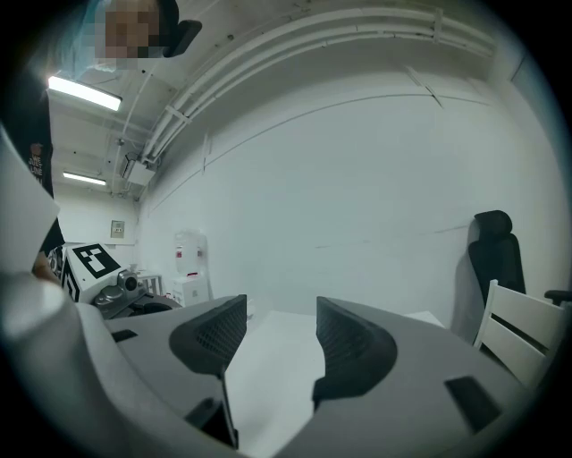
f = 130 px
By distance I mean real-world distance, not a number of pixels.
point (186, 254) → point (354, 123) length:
72 in
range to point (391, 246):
25 in
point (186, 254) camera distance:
45 in
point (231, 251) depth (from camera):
44 in
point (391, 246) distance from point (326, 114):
42 in
